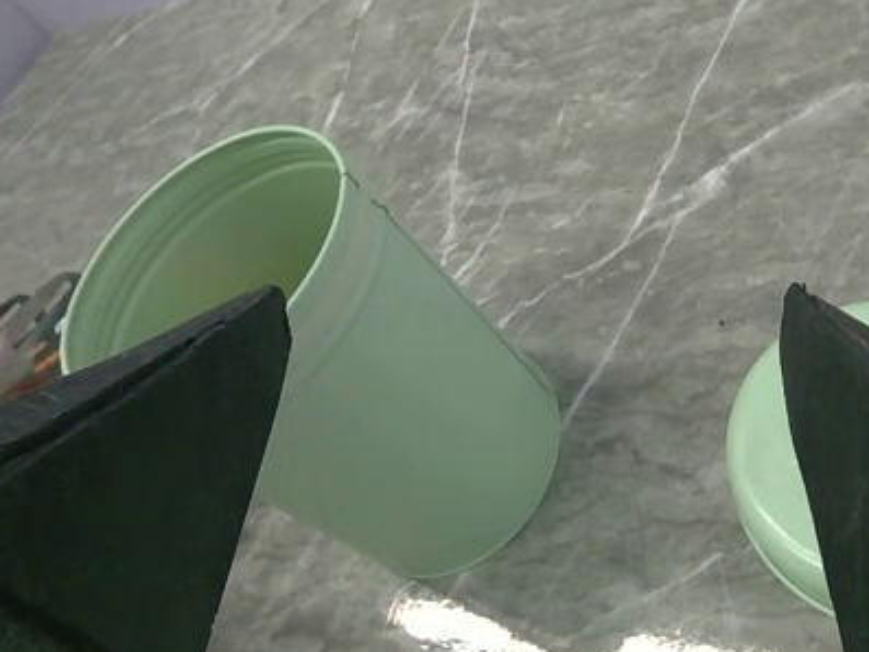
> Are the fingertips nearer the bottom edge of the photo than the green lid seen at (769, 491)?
No.
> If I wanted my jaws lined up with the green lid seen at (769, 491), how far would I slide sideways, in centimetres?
Right by 7.4 centimetres.
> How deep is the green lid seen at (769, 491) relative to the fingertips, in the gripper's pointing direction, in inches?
1.1 inches.
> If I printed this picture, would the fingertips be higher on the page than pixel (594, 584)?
Yes.
